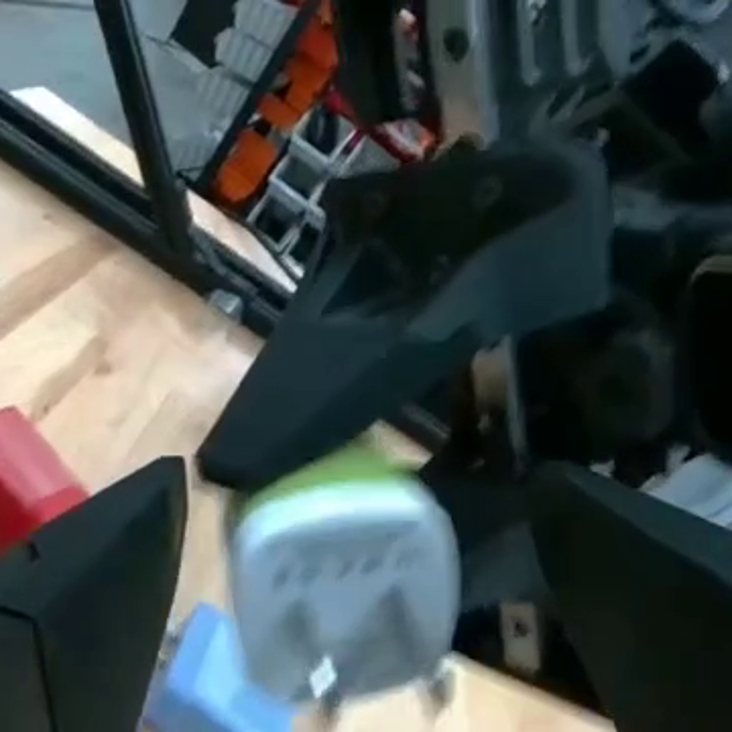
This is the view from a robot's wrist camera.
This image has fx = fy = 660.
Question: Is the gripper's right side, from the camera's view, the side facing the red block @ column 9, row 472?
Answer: no

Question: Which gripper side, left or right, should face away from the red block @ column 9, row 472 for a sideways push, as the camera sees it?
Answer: right

